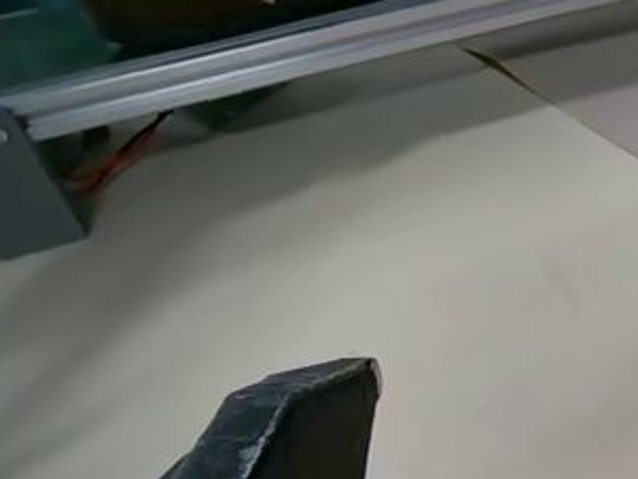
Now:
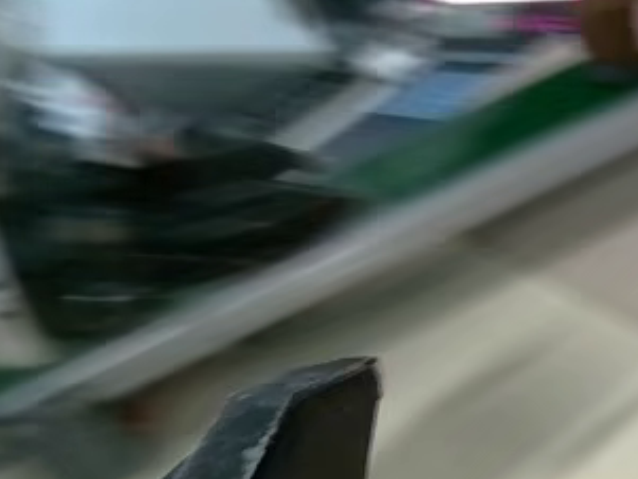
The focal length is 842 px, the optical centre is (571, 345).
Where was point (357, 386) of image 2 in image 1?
on the gripper
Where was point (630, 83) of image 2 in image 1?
out of view
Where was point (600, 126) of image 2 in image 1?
out of view
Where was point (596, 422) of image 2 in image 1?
[614, 262]
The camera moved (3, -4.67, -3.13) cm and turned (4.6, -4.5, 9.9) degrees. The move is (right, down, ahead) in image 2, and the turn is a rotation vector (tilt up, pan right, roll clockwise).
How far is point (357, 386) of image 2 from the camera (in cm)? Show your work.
Match in image 1: it moves with the camera, so can't triangulate
Depth ≈ 9.5 cm
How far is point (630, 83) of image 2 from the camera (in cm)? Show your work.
Match in image 1: out of view, so can't triangulate
Depth ≈ 44.7 cm
